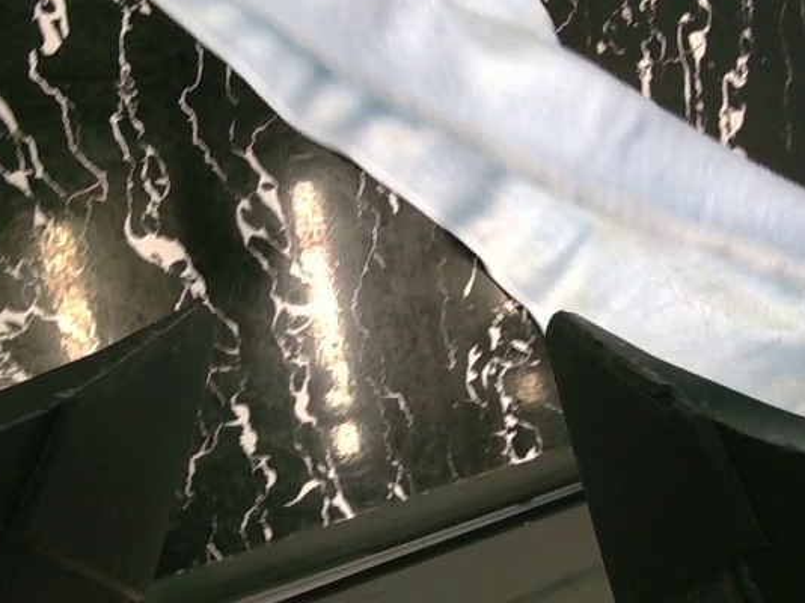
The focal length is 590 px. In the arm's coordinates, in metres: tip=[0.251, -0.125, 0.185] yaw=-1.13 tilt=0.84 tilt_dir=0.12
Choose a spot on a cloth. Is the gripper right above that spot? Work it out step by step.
Cloth: at (374, 3)
Going straight down, the gripper lands at: (272, 256)
Gap right in the picture ≈ 0.051 m
Gap up in the picture ≈ 0.133 m
Picture right, in the arm's axes = (cos(yaw), sin(yaw)) = (cos(-1.13), sin(-1.13)) = (0.427, -0.904)
Picture up, in the arm's axes = (-sin(yaw), cos(yaw)) = (0.904, 0.427)
Move = gap right × picture right + gap up × picture up = 0.051 × (0.427, -0.904) + 0.133 × (0.904, 0.427) = (0.142, 0.011) m
Target = tip + move = (0.251, -0.125) + (0.142, 0.011) = (0.393, -0.114) m
Length of the move = √(0.142² + 0.011²) = 0.142 m
Lined up (within 0.02 m)? 0.142 ≥ 0.02, so no
